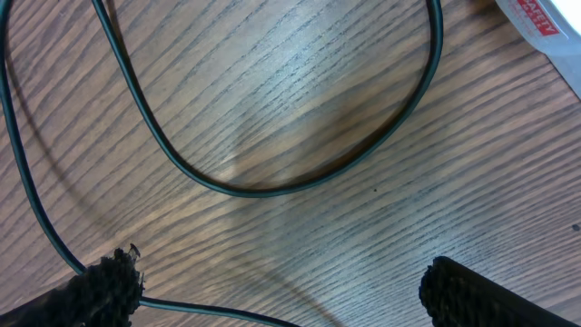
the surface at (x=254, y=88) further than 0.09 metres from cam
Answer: yes
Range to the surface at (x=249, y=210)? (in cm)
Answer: 17.6
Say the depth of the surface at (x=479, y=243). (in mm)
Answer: 160
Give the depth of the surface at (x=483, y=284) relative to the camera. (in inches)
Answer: 2.9
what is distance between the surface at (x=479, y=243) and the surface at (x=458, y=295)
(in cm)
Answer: 10.0
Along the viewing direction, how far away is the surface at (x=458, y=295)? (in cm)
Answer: 8.0
